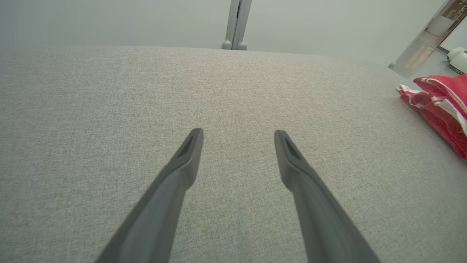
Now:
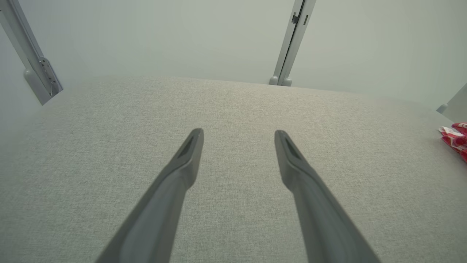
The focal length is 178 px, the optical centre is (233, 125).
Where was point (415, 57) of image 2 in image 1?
[369, 14]
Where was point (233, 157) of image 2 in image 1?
[156, 155]
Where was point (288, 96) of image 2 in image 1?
[237, 61]
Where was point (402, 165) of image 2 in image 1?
[367, 133]
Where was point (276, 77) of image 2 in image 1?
[228, 42]
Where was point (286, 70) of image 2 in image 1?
[239, 33]
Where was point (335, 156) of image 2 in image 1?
[294, 132]
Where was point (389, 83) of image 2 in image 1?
[344, 44]
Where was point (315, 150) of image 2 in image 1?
[270, 128]
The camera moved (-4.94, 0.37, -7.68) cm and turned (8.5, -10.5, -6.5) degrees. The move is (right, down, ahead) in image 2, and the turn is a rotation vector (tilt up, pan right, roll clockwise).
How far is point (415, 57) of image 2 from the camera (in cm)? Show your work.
In image 1: (369, 14)
Lens distortion: too large to triangulate
Depth by eye ≈ 77.6 cm
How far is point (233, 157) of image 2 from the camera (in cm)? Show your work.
In image 1: (156, 155)
Lens distortion: small
With the camera's turn undone = (156, 155) rotated by (-8.5, 10.5, 6.5) degrees = (186, 173)
Parallax in x = 186 - 233 = -47 px
Pixels from centre = 186 - 233 = -47 px
Depth = (focal length × move right - pixels from centre × move ahead) / parallax = (178 × (-4.94) - (-47) × (-7.68)) / (-47) = (-879.32 - 360.96) / (-47) = -1240.28 / (-47) = 26.4 cm
